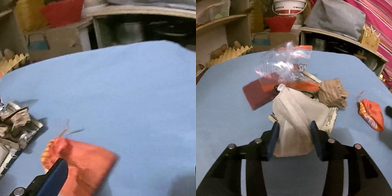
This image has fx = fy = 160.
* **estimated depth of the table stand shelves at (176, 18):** 0.605 m.
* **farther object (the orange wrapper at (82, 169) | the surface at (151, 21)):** The surface at (151, 21).
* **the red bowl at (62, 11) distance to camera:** 0.609 m.
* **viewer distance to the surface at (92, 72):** 0.289 m.
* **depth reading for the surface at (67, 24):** 0.652 m.
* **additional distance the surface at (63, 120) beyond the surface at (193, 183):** 0.106 m.
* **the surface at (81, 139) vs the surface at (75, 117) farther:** The surface at (75, 117).
